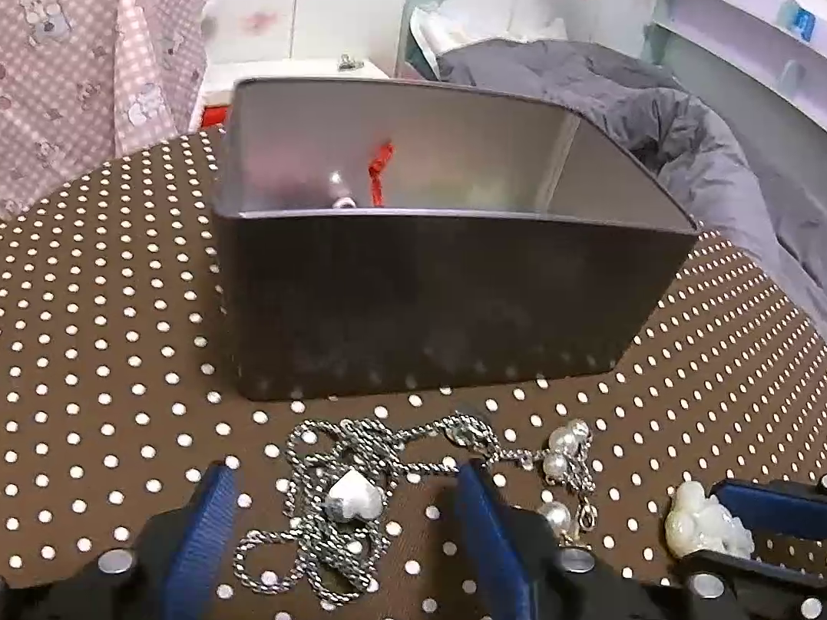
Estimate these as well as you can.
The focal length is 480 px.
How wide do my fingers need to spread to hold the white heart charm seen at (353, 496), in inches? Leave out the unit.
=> 0.6
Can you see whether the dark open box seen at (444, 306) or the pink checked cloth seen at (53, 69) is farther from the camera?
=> pink checked cloth
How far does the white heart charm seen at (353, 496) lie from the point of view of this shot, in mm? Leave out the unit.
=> 121
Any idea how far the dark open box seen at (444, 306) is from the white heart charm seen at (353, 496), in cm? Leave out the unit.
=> 5.5
